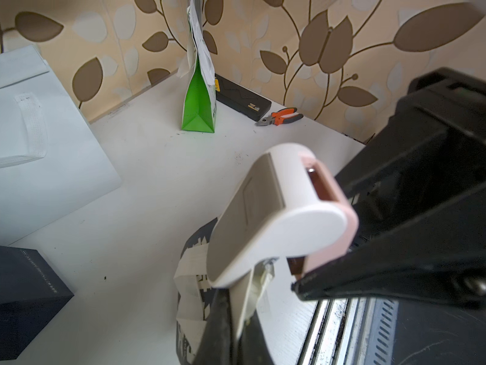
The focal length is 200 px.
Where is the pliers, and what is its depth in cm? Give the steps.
Pixel: (282, 117)
Edge pixels: (259, 120), (300, 113)
Size in pixels = sqrt((300 - 259)**2 + (120 - 113)**2) = 42 px
Real size ~ 13.6 cm
Distance = focal length * real size / size in pixels = 200 * 13.6 / 42 = 64.8 cm
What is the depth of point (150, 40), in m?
0.650
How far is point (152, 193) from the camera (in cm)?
46.8
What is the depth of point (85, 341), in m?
0.317
